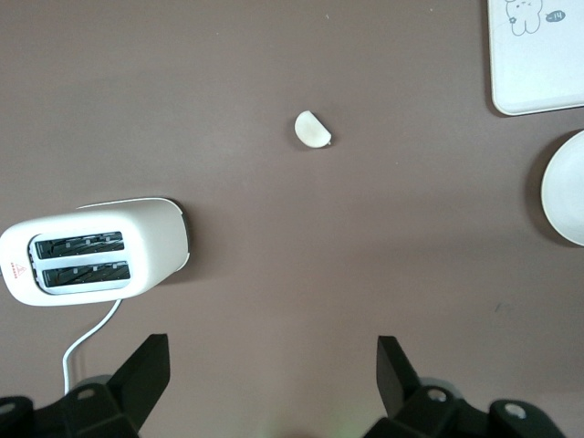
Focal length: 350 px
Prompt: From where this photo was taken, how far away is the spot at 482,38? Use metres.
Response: 0.558

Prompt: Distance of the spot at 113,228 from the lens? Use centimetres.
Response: 47.4

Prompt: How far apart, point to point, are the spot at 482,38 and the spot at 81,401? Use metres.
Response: 0.676

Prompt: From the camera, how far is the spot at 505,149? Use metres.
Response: 0.582

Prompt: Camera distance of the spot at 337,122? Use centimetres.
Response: 59.1

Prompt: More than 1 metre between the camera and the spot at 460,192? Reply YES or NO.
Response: NO

